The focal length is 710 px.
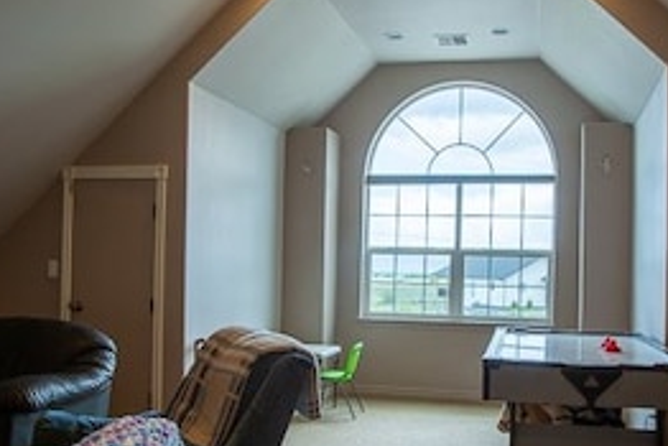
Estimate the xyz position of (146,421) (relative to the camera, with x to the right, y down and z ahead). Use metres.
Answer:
(-0.42, 0.45, 1.59)

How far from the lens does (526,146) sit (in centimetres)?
661

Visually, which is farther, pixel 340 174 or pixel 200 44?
pixel 340 174

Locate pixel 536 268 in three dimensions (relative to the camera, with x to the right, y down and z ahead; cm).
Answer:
(191, 45, 650)

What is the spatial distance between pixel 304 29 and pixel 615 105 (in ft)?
8.34

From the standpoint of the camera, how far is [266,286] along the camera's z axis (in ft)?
20.6

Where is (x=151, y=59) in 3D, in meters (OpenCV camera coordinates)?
(-1.19, -1.06, 4.88)

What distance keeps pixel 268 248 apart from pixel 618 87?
3.16 meters

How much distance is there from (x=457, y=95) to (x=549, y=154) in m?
1.06

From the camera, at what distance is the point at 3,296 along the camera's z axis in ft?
17.8

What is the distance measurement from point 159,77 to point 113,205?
94 centimetres

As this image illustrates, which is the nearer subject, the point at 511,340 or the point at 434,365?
the point at 511,340

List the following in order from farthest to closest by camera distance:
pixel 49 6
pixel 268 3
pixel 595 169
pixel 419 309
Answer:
pixel 419 309 > pixel 595 169 > pixel 268 3 > pixel 49 6

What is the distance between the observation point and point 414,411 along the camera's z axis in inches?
231

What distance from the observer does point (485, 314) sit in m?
6.55

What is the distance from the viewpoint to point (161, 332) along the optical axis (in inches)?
191

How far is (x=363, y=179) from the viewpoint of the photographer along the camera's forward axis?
273 inches

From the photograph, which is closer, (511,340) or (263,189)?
(511,340)

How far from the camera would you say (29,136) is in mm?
4714

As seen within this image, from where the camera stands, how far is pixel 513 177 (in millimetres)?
6637

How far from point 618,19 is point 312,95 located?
2.86 metres

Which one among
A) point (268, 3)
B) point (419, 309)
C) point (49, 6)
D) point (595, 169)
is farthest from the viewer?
point (419, 309)

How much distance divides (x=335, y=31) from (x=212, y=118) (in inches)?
48.5
